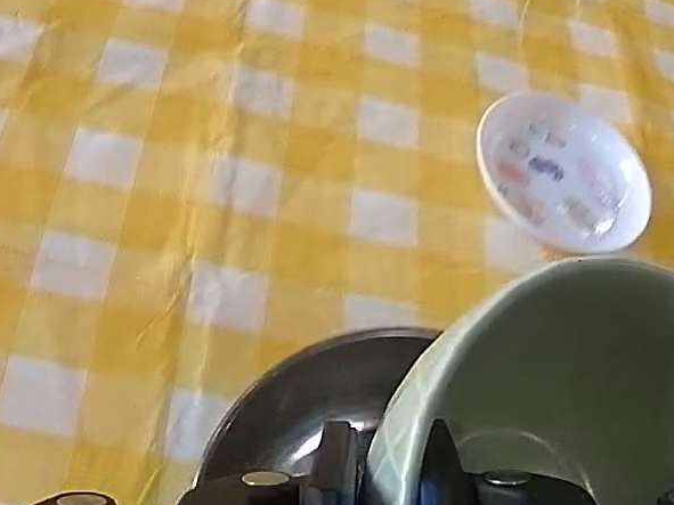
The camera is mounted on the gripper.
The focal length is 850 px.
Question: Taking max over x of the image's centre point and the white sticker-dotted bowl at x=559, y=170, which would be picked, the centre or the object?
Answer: the object

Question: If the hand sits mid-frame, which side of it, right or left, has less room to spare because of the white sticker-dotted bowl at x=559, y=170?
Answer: right

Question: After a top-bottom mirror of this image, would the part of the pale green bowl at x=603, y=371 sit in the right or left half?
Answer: right

